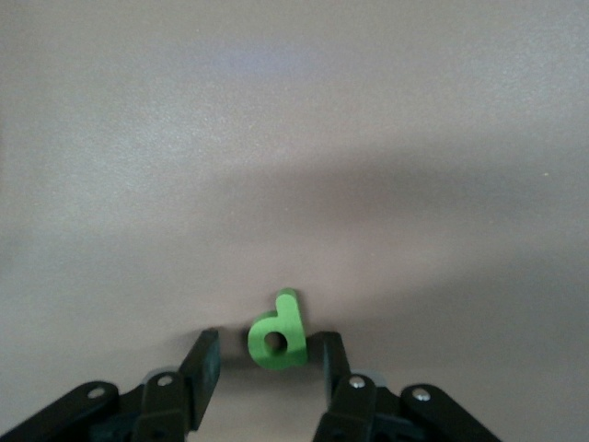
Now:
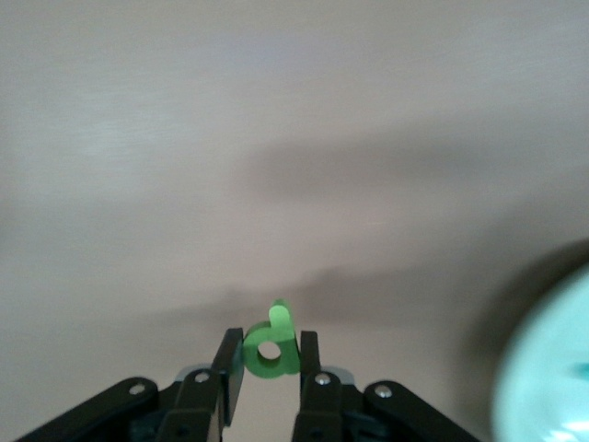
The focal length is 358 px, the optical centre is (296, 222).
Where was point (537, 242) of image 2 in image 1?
out of view
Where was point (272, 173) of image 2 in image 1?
[389, 111]
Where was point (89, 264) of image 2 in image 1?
[135, 246]
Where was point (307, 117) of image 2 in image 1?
[439, 31]
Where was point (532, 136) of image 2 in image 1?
out of view
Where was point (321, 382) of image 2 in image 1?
on the gripper
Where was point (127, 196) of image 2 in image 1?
[189, 149]
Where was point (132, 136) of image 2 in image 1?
[199, 67]
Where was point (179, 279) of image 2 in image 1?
[255, 264]
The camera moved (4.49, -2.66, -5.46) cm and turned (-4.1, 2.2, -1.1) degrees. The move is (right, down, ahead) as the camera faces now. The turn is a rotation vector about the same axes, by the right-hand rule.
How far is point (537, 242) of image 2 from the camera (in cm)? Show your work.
Match in image 1: out of view, so can't triangulate
Estimated depth ≈ 19.9 cm
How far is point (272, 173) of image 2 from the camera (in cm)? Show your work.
Match in image 1: (389, 111)
Lens distortion: small
Without the rotation = (389, 111) rotated by (4.1, -2.2, 1.1) degrees = (379, 85)
Parallax in x = 379 - 272 = 107 px
Pixels from centre = 379 - 296 = 83 px
Depth = (focal length * move right - pixels from centre * move ahead) / parallax = (358 * 4.49 - 83 * (-5.46)) / 107 = (1607.42 - (-453.18)) / 107 = 2060.6 / 107 = 19.3 cm
